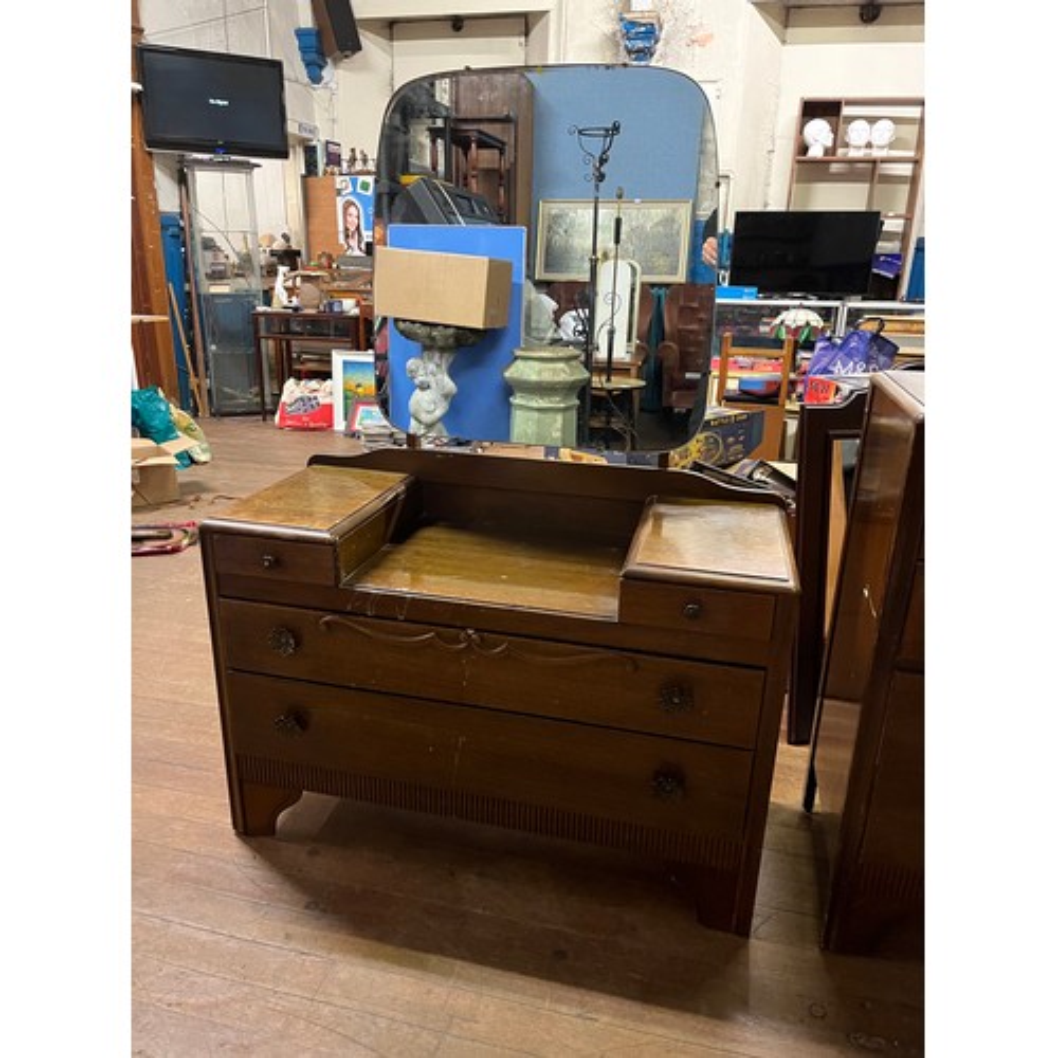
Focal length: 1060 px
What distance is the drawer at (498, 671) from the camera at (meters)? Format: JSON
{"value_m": 2.03}

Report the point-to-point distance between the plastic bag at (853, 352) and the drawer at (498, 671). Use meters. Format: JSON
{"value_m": 2.48}

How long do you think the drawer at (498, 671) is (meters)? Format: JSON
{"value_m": 1.03}

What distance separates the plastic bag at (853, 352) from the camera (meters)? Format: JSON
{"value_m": 3.94}

